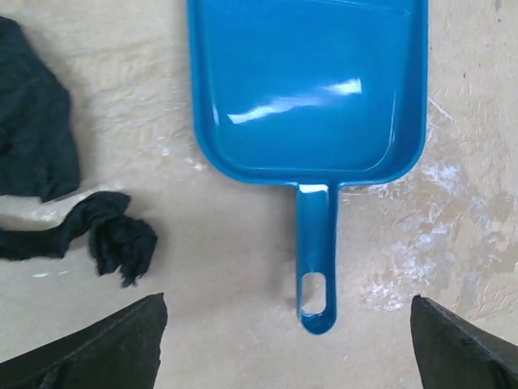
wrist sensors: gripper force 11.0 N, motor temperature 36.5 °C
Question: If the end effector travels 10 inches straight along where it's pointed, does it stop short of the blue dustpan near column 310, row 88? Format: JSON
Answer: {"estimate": false}

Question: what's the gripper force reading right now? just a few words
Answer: gripper force is 11.0 N

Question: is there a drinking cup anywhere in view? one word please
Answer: no

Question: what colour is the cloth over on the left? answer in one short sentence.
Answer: the cloth on the left is a very dark, nearly black colour.

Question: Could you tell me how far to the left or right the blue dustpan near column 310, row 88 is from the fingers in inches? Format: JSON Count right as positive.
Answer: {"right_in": 0.3}

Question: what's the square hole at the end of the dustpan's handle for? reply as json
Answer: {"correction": "the hole isn't square, it's a rounded oblong", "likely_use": "hanging it up"}

